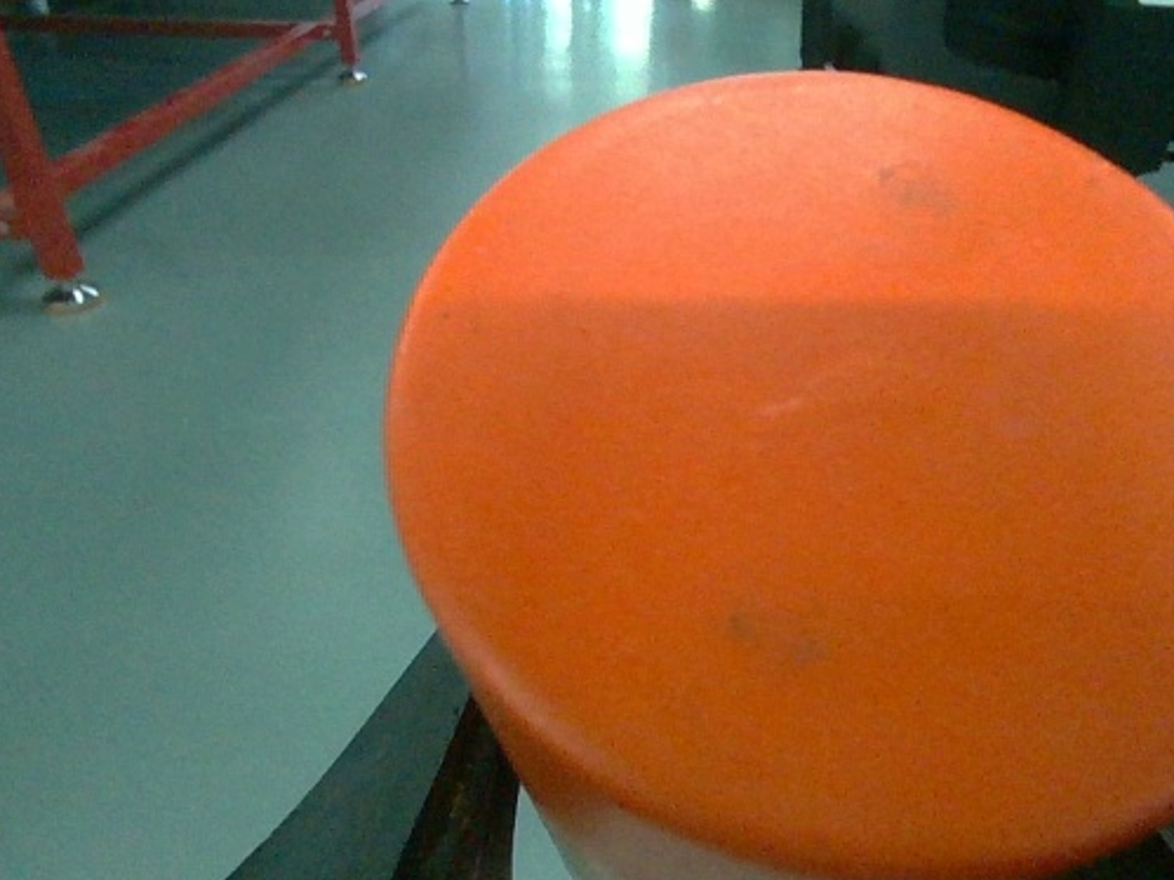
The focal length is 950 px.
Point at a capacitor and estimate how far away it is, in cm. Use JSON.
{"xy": [852, 471], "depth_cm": 6.7}
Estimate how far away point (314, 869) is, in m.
0.063
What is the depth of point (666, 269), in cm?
7.4
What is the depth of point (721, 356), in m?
0.071
